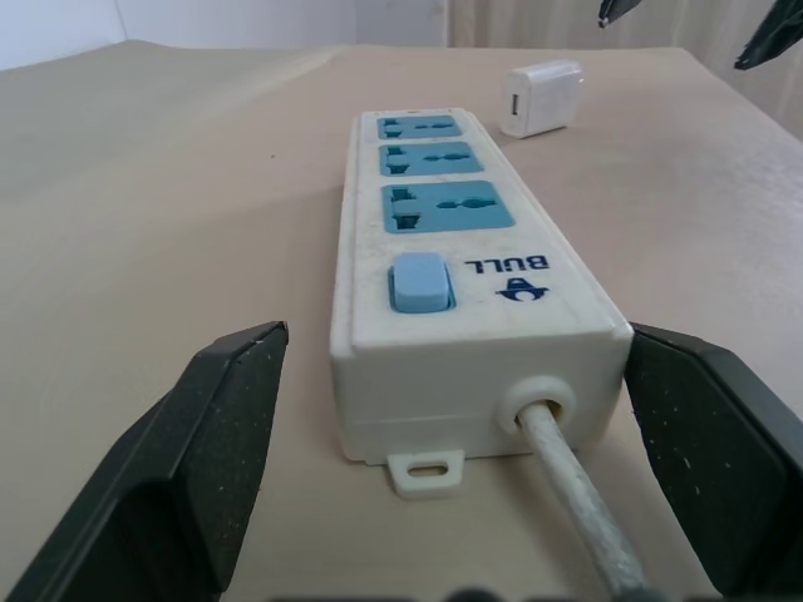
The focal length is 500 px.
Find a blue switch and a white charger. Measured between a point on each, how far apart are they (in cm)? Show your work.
Blue switch: pixel (419, 282), depth ≈ 9.5 cm
White charger: pixel (542, 98), depth ≈ 27.2 cm
Difference across the image ≈ 13.2 cm
Depth difference = 27.2 - 9.5 = 17.7 cm
Straight-line distance = sqrt(difference across the image^2 + depth difference^2) = sqrt(13.2^2 + 17.7^2) = 22.1 cm
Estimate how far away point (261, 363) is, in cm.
9.0
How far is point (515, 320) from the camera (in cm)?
9.0
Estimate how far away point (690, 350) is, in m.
0.075
